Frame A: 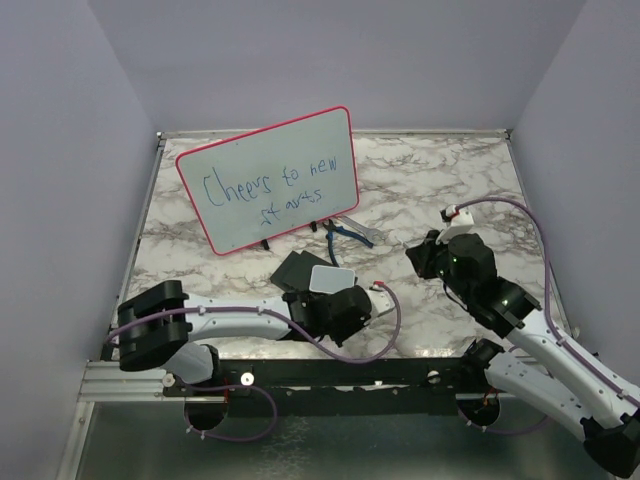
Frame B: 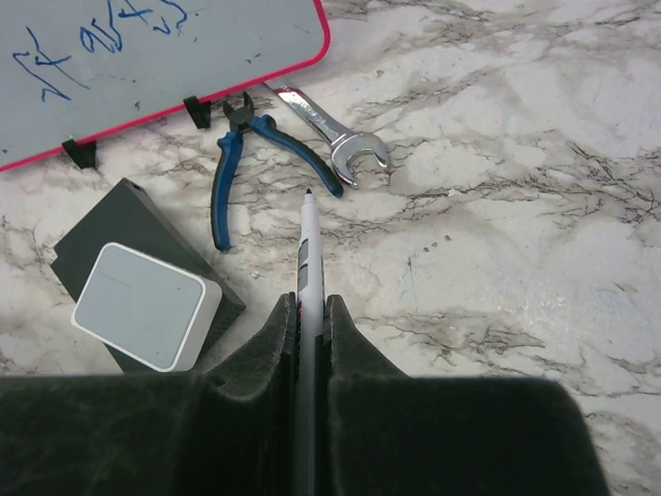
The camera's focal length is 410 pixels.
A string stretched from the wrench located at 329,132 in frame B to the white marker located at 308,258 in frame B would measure 0.232 m.
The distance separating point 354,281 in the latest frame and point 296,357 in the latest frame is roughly 0.216 m.
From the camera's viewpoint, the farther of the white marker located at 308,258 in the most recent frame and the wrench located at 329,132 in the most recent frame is the wrench.
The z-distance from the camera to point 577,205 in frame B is 0.295 m.
